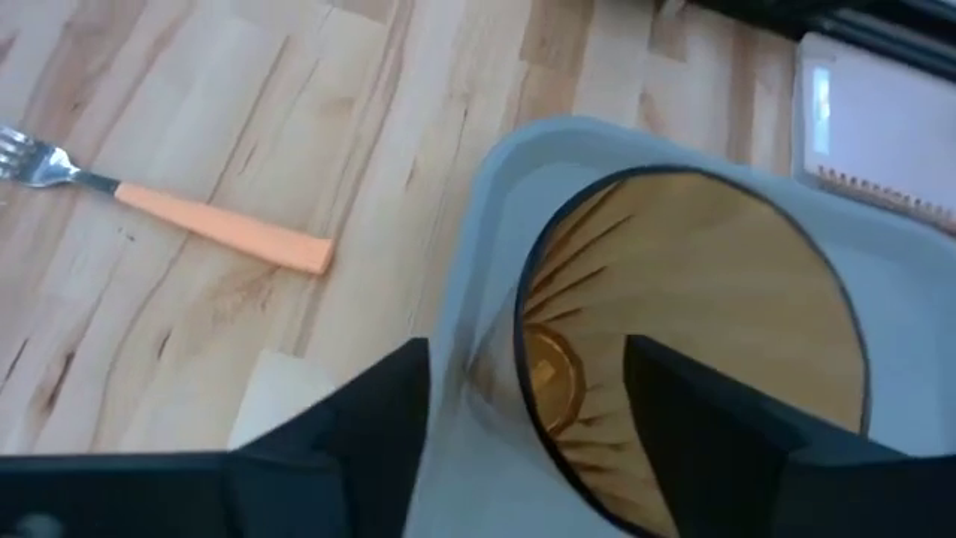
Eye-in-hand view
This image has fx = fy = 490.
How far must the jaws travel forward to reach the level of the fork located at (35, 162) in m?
0.153
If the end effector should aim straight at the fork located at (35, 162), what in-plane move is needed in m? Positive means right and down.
-0.241, -0.026
